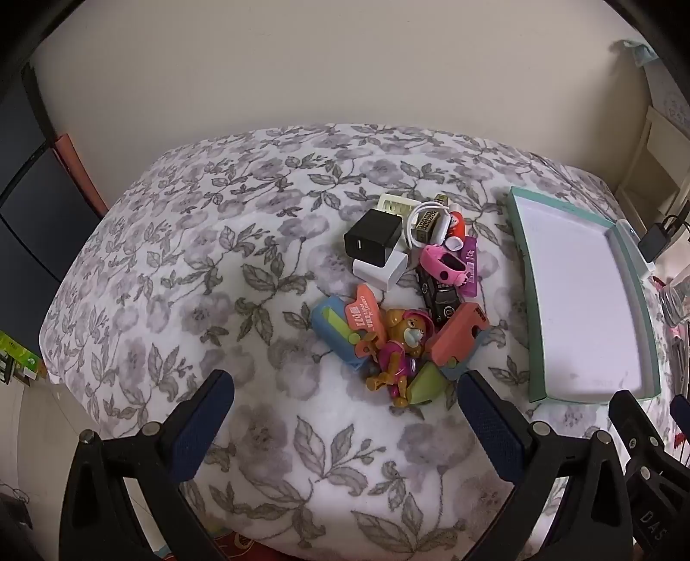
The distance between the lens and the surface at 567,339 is 21 cm.
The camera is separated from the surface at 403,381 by 20 cm.
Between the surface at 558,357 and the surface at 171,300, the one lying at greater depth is the surface at 171,300.
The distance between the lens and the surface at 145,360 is 25 cm.
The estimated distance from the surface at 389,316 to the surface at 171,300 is 27 cm.
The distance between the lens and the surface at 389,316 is 22 cm.
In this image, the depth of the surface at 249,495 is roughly 17 cm.
